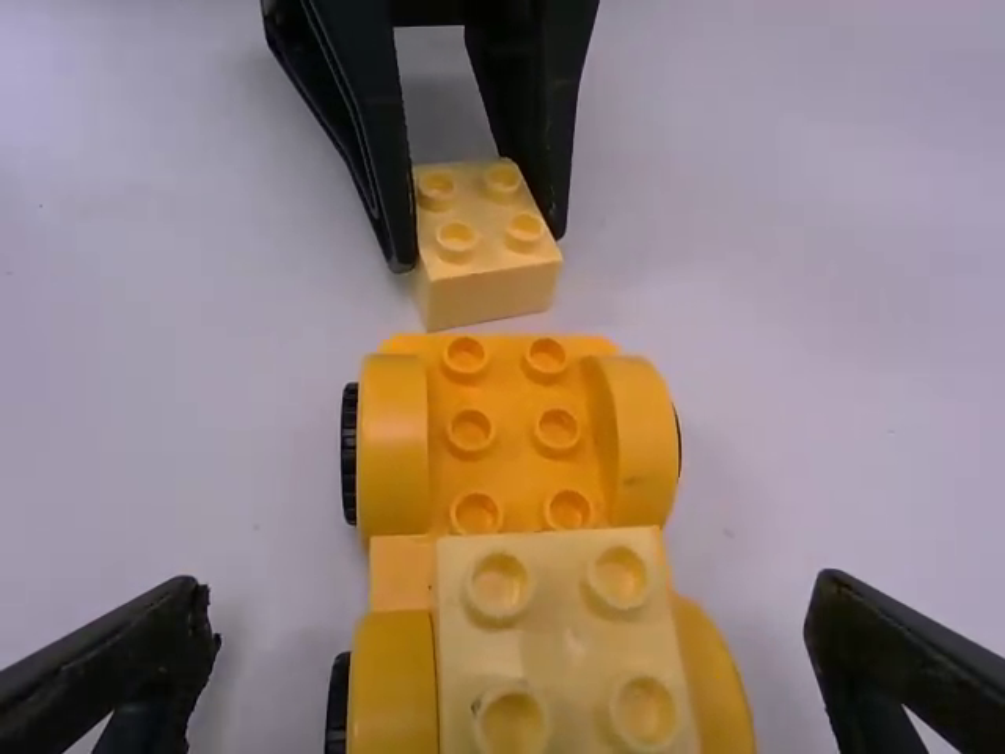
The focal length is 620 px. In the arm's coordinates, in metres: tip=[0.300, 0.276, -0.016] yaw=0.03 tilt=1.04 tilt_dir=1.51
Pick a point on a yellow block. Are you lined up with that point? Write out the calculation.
Yellow block: pixel (490, 258)
Where the gripper would land if lowered straight down: (508, 610)
Error right in the image: about -0.004 m
Error up in the image: about 0.077 m
Image right, in the arm's axes = (cos(yaw), sin(yaw)) = (cos(0.03), sin(0.03)) = (1.000, 0.030)
Image up, in the arm's axes = (-sin(yaw), cos(yaw)) = (-0.030, 1.000)
Move = error right * image right + error up * image up = -0.004 * (1.000, 0.030) + 0.077 * (-0.030, 1.000) = (-0.006, 0.077) m
New position = tip + move = (0.300, 0.276) + (-0.006, 0.077) = (0.294, 0.353) m
Length of the move = sqrt((-0.006)^2 + 0.077^2) = 0.077 m
Lined up (within 0.02 m)? 0.077 >= 0.02, so no
